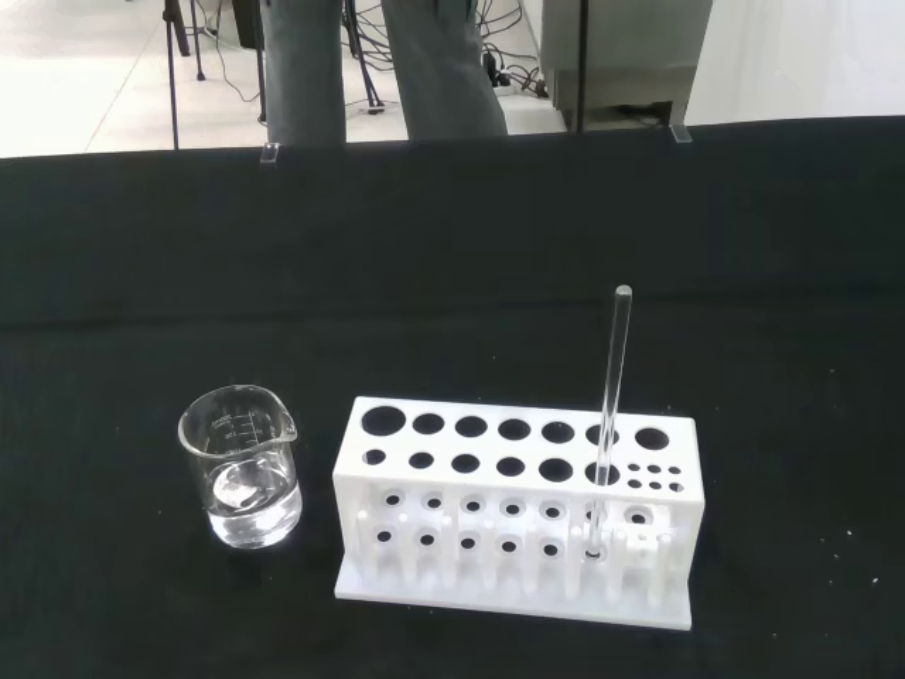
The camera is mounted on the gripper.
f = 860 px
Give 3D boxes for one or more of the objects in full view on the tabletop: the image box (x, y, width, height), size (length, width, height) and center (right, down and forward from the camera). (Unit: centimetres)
white test tube rack: [334, 397, 370, 232]; [22.5, 10.5, 8.9]; [4.2, 11.2, 56.8] cm
glass beaker: [178, 385, 125, 164]; [7.2, 6.7, 9.5]; [-14.3, 8.8, 59.9] cm

